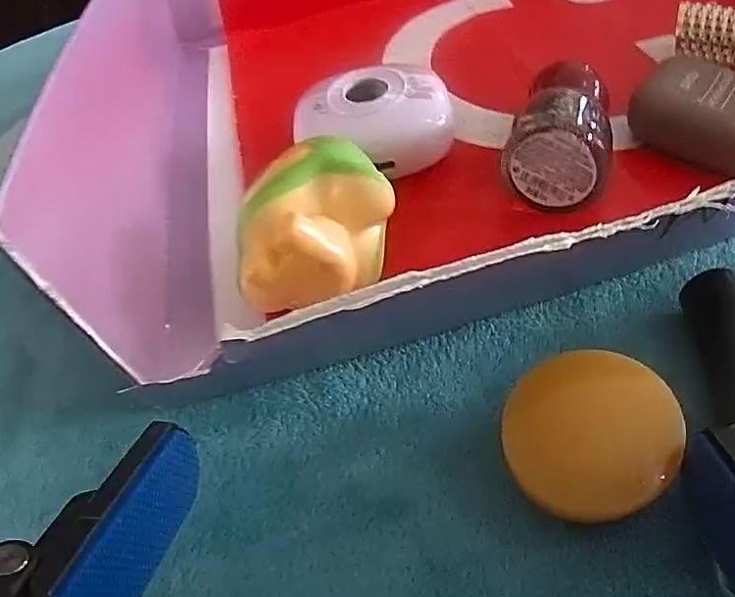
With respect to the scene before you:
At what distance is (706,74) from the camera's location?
0.560 feet

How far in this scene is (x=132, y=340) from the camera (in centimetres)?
14.0

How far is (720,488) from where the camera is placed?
0.278 feet

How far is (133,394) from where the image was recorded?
153 mm

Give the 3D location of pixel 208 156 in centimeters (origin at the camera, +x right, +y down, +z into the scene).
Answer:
(-5.9, -5.1, 21.3)

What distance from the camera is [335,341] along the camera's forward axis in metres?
0.128

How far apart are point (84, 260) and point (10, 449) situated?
0.067 metres

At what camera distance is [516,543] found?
11.4 centimetres

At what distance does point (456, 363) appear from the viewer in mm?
143

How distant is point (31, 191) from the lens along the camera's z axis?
11.3 cm

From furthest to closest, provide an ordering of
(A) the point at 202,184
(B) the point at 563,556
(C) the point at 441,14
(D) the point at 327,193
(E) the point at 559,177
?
1. (C) the point at 441,14
2. (A) the point at 202,184
3. (E) the point at 559,177
4. (D) the point at 327,193
5. (B) the point at 563,556

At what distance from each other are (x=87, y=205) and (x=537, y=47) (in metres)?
0.184

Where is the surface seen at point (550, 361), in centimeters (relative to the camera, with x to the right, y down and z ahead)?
(3.8, 1.3, 12.2)

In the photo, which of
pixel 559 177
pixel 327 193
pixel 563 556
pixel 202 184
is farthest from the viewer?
pixel 202 184

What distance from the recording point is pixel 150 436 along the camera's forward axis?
0.345 feet

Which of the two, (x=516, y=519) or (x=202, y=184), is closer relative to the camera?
(x=516, y=519)

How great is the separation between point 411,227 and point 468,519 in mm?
84

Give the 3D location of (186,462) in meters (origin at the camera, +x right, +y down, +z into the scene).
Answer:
(-0.035, 0.032, 0.111)

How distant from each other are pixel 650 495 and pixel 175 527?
89mm

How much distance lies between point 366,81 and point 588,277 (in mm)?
94

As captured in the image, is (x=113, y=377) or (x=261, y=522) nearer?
(x=261, y=522)

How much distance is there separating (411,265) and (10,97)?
281 mm

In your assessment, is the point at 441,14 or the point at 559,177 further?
the point at 441,14
